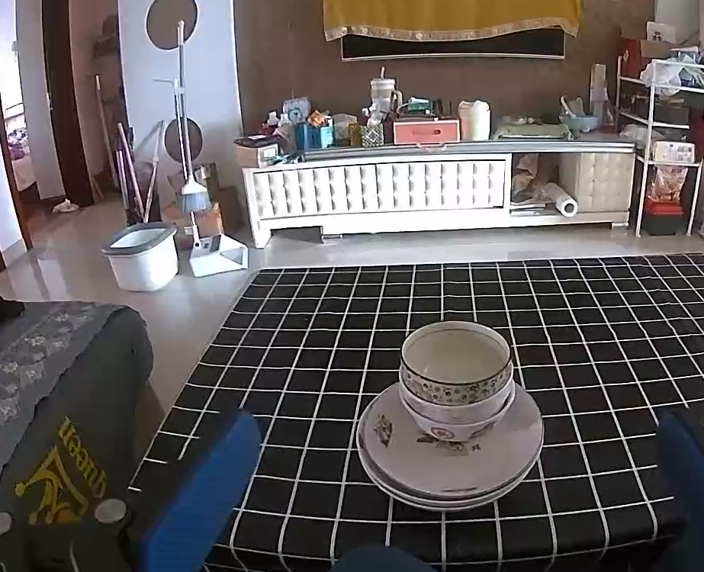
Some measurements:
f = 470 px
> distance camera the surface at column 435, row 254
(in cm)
181.4 centimeters
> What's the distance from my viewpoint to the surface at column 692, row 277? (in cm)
66.8 centimeters
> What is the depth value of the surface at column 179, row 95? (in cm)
163.6 centimeters
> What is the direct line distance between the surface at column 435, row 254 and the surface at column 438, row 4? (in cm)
109.4 centimeters
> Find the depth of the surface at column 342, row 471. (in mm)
444 millimeters
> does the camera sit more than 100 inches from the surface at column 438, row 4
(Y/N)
N
